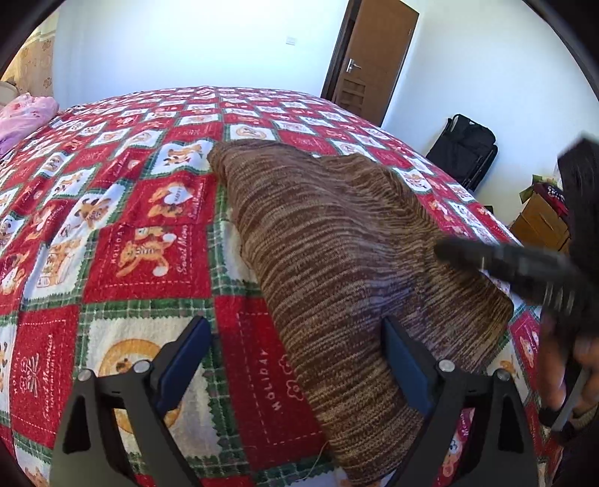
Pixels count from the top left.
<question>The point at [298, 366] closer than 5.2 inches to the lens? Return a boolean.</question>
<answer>True</answer>
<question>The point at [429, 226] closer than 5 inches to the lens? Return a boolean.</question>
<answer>False</answer>
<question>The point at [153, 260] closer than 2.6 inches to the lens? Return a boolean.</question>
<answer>False</answer>
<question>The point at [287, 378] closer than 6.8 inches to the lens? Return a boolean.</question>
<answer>True</answer>
